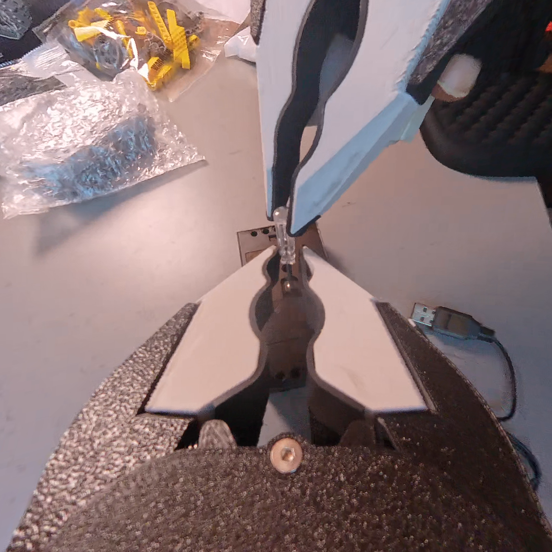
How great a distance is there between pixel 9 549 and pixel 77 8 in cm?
48.7

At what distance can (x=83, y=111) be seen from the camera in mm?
239

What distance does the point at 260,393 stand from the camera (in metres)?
0.070

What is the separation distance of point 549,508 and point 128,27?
52.9cm

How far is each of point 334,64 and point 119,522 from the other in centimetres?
14.7

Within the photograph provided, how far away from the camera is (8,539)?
0.143 meters

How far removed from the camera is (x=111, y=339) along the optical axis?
18.9 centimetres

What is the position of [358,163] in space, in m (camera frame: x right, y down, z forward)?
(0.029, -0.039, 0.095)

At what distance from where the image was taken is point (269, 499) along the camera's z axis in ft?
0.151

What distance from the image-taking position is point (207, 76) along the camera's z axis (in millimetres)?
335

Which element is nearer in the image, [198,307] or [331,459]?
[331,459]

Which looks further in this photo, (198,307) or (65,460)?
(198,307)

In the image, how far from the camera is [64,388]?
176 millimetres

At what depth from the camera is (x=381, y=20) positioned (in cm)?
7.7

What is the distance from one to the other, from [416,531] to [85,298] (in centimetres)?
22.6

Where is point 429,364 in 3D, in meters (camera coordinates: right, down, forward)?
(0.042, 0.024, 0.072)

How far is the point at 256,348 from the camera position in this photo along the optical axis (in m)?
0.080

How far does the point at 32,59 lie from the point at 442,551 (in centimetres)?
50.7

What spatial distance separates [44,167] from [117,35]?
206mm

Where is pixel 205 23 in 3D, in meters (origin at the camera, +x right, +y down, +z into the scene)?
(-0.085, -0.313, 0.359)
